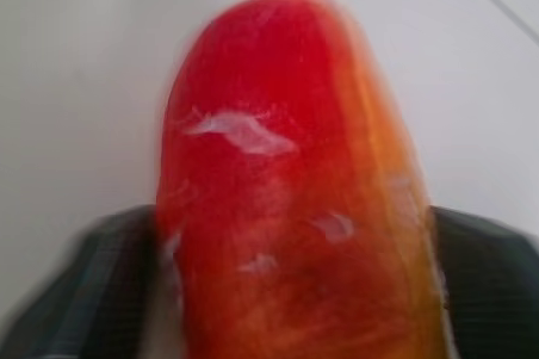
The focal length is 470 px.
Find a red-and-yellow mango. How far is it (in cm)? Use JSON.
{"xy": [297, 268], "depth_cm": 7.0}
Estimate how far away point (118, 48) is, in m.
0.113
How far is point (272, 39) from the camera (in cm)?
8.2
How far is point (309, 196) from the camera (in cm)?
7.3
